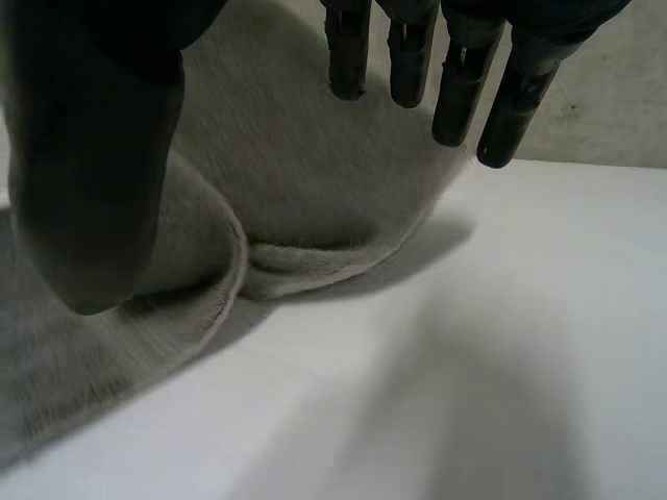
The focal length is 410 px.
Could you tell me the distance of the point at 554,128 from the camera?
1.931 feet

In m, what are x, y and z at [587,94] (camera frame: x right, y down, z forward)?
(0.350, -0.207, 0.553)

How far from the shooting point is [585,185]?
0.514m

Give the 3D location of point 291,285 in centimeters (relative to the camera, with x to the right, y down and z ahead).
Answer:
(-3.4, 3.5, 36.3)

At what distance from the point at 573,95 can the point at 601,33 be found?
0.077 m

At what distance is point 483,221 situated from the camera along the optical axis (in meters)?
0.444

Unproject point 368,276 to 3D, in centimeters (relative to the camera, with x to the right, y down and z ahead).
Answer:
(3.5, 2.7, 37.1)

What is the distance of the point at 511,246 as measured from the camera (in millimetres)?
398

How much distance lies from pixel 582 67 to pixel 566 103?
1.89 inches

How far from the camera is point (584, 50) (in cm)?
53.6

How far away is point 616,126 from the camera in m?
0.551

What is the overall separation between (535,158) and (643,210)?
0.658 ft

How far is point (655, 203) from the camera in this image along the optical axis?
45.2 cm

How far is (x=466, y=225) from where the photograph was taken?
43.9cm

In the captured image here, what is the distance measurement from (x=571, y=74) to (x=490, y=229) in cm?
29.8

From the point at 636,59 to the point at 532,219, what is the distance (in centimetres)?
27.7

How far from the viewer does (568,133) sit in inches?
22.91
